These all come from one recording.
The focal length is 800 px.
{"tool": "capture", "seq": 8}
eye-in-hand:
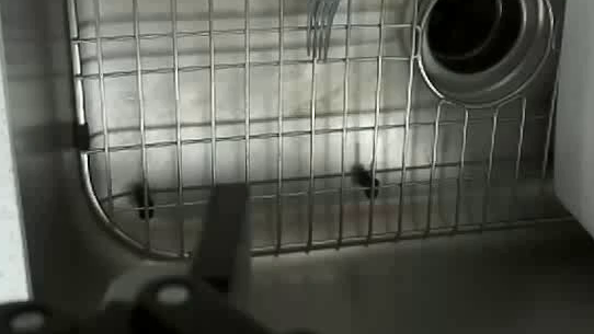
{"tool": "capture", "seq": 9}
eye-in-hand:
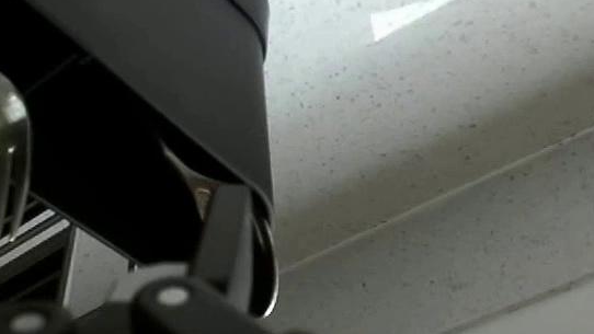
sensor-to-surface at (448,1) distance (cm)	45
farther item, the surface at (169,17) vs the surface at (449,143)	surface at (449,143)
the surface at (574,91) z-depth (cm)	51
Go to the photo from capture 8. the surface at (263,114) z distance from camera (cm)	65
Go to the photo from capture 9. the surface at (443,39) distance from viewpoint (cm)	47
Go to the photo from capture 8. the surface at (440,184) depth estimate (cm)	73
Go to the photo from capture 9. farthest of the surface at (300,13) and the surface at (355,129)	surface at (355,129)
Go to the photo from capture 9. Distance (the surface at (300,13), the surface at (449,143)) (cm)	15
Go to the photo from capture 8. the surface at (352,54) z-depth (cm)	66
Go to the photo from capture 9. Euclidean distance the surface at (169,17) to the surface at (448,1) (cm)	22
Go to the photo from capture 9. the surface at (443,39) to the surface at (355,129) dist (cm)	9
